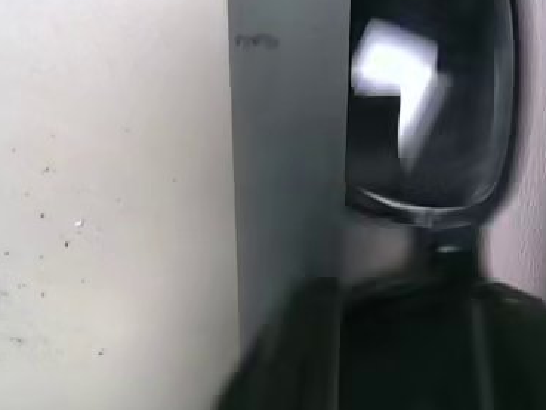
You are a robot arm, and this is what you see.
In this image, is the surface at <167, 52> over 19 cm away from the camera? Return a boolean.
False

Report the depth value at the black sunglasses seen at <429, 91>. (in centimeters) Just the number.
12.8

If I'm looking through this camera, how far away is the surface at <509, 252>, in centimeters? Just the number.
16.3

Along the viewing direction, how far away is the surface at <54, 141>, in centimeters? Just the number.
13.6

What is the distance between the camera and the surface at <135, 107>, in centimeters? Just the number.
13.7

